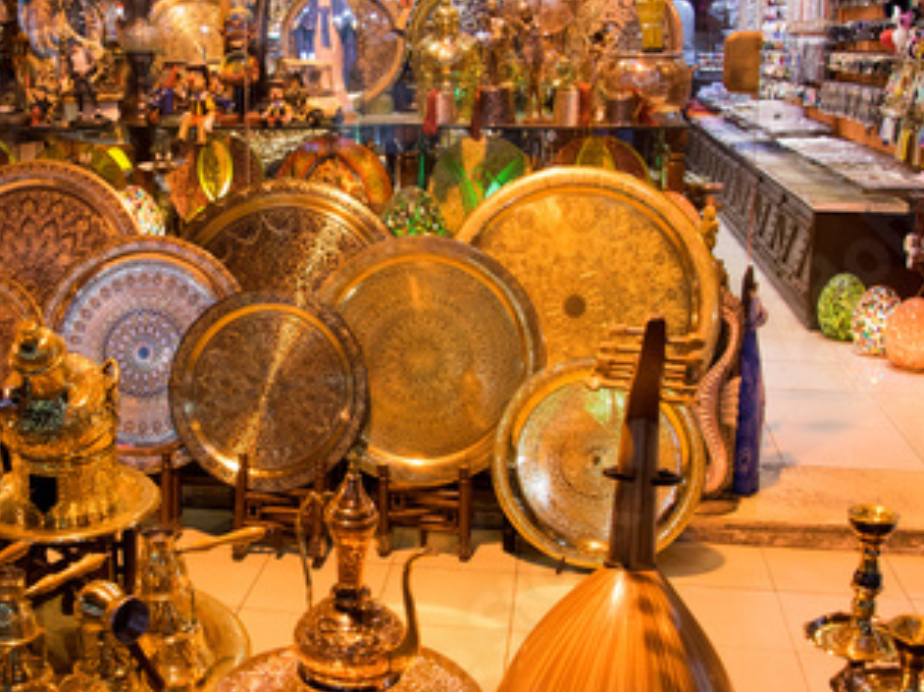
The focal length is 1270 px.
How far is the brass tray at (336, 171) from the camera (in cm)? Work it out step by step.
Edges: (287, 154), (392, 193)
True size: about 38.8 cm
Size in the image = sqrt((392 - 287)^2 + (193 - 154)^2) = 112 px
Depth = focal length * true size / size in the image = 1270 * 38.8 / 112 = 440.0 cm
